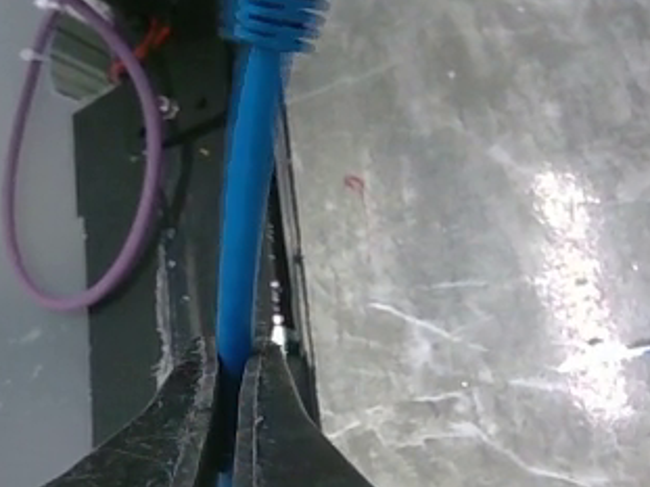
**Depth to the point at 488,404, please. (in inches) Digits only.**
11.7

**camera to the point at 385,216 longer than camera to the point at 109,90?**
No.

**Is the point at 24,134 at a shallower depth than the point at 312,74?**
No.

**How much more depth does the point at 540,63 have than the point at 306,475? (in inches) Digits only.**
9.2

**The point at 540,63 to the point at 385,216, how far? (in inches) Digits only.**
3.3

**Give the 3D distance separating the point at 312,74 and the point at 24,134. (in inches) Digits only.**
8.3

